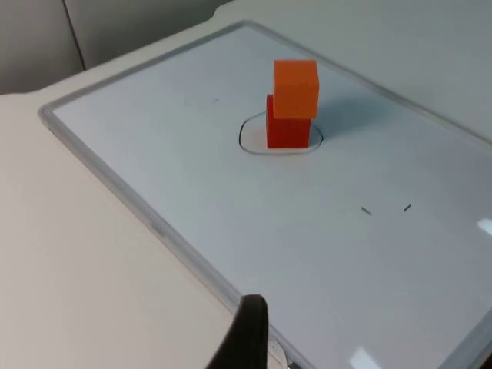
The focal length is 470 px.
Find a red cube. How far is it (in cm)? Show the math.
Location: (286, 134)
Edges: (267, 121), (310, 121)
Span in the image = 310 - 267 = 43 px
Actual span: about 5.1 cm
Distance = focal length * actual span / span in the image = 470 * 5.1 / 43 = 55.7 cm
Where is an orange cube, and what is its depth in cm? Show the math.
Location: (296, 81)
Edges: (296, 60), (296, 118)
Span in the image = 118 - 60 = 58 px
Actual span: about 6.6 cm
Distance = focal length * actual span / span in the image = 470 * 6.6 / 58 = 53.5 cm
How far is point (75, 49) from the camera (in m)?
0.781
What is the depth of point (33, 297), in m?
0.457
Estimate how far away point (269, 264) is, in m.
0.473
